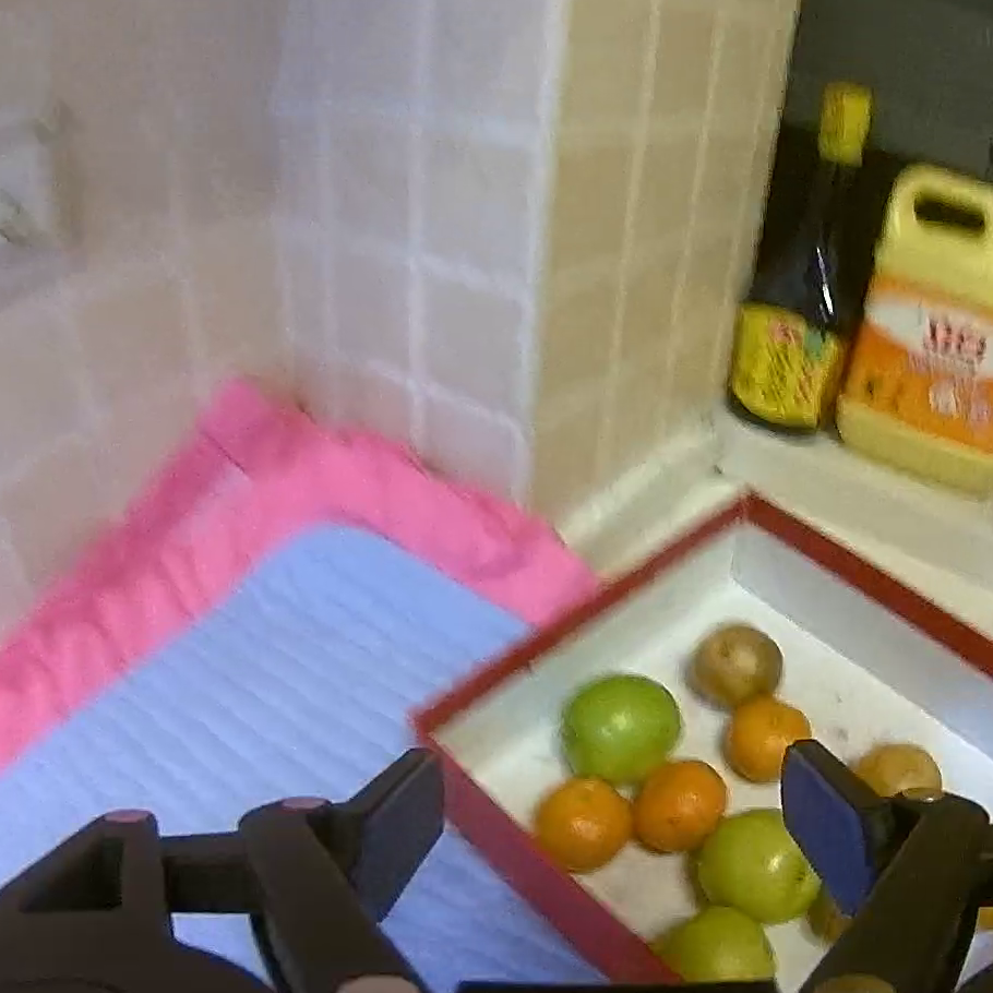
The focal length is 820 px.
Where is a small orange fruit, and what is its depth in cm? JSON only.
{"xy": [680, 803], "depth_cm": 32.5}
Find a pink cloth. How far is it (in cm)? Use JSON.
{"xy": [256, 474], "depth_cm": 46.5}
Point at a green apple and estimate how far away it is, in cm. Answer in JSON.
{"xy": [753, 868], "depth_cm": 29.6}
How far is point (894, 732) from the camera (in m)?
0.394
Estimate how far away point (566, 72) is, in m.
0.310
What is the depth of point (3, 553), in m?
0.352
